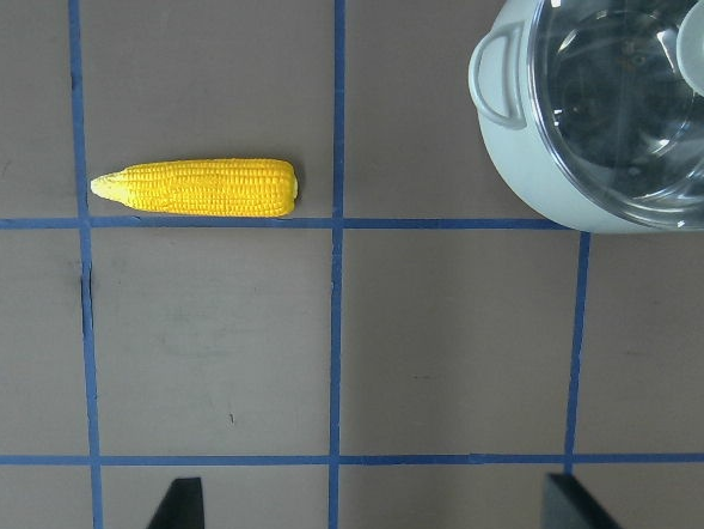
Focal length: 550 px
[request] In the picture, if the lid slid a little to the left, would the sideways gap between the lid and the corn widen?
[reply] no
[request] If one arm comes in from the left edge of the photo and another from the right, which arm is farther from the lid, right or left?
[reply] left
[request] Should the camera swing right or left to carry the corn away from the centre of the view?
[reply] right
